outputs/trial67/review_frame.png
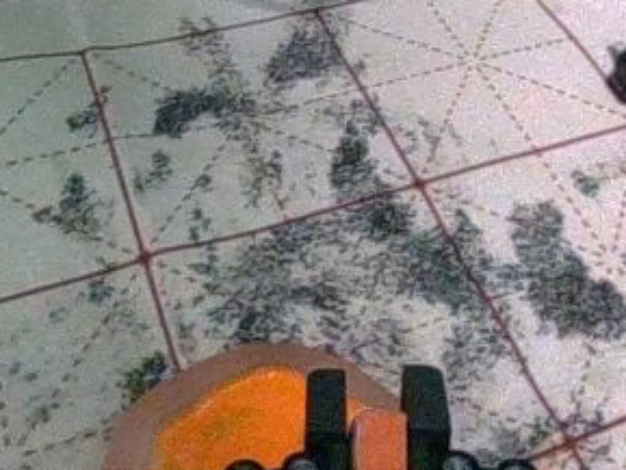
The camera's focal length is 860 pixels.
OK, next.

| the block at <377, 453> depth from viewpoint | 6 inches |
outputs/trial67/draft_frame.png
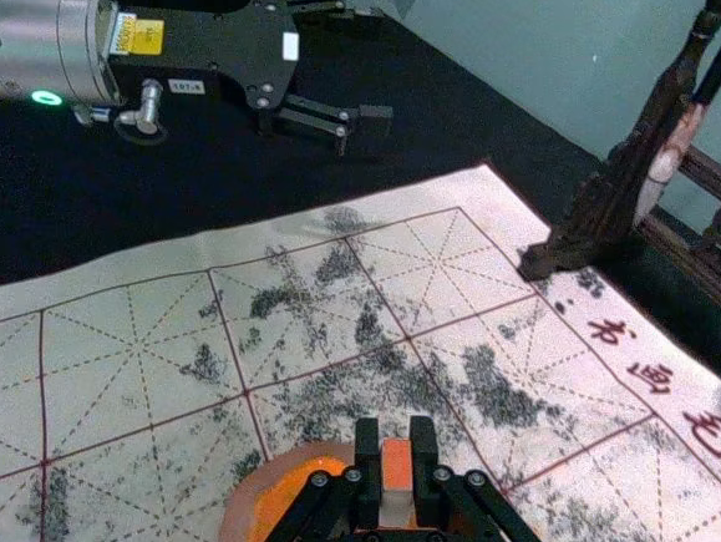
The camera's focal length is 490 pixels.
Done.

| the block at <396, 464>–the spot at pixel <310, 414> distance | 5 inches |
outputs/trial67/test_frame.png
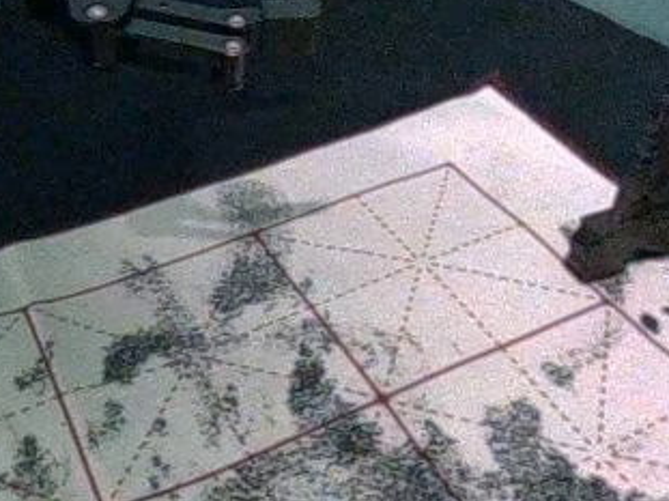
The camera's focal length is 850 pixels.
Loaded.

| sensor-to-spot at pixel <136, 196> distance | 15 inches |
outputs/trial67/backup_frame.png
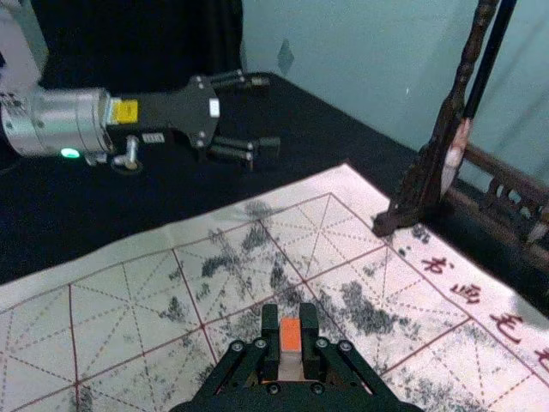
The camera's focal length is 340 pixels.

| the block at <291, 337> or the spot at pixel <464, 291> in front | The block at <291, 337> |
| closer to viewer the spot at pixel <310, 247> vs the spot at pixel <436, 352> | The spot at pixel <436, 352> |
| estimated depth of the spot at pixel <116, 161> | 11 inches |
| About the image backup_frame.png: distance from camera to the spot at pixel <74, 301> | 12 inches |
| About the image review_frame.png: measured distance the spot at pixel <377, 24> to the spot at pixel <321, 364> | 6 inches |
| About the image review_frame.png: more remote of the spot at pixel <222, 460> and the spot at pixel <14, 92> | The spot at pixel <14, 92> |
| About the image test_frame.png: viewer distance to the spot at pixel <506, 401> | 11 inches |
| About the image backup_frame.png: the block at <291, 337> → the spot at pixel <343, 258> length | 8 inches |
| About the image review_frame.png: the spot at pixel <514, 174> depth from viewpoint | 12 inches |
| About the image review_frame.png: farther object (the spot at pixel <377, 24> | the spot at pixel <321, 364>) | The spot at pixel <377, 24> |
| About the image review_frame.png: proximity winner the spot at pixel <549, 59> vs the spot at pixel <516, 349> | The spot at pixel <516, 349> |
